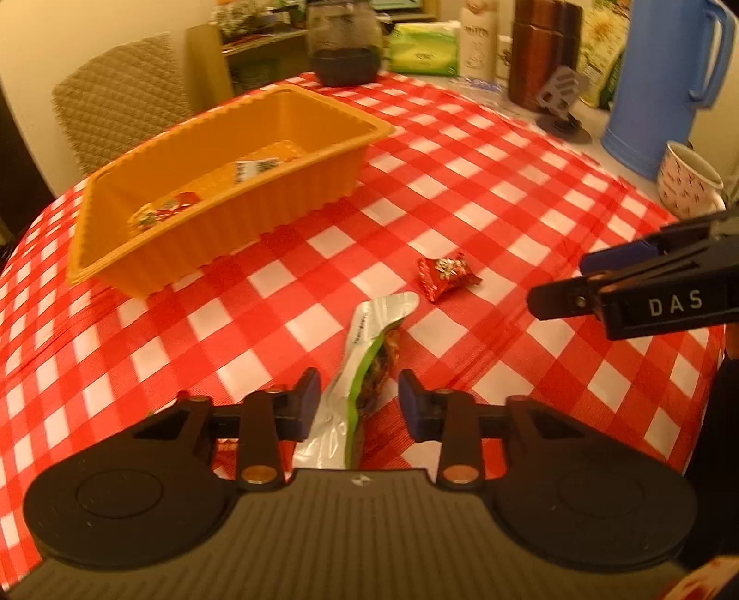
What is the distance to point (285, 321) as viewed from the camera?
8.81 inches

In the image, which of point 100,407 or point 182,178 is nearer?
point 100,407

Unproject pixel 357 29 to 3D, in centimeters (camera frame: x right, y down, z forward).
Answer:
(-0.4, -41.9, 43.5)

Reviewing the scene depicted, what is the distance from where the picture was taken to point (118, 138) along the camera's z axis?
81.9cm

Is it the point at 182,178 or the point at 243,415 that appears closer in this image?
the point at 243,415

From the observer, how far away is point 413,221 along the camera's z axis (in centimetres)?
27.7

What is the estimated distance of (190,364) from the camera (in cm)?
20.7

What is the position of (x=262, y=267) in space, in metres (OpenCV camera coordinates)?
(-0.075, -0.018, 0.256)

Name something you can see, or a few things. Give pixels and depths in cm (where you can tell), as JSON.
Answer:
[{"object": "small red candy", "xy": [443, 276], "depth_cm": 22.2}, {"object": "orange tray", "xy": [259, 221], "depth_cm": 26.0}, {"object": "blue jug", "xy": [665, 93]}, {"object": "patterned mug", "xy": [688, 184]}]

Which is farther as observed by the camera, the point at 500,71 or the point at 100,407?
the point at 500,71

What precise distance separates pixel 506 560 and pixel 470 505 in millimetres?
14

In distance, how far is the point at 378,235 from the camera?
0.883ft

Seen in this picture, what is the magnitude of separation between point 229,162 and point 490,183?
0.292 m

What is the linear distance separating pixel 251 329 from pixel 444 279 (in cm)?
13.2

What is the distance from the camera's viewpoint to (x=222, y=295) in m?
0.242

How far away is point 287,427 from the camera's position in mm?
91

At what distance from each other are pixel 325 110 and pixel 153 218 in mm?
207

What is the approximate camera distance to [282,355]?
20.9 cm
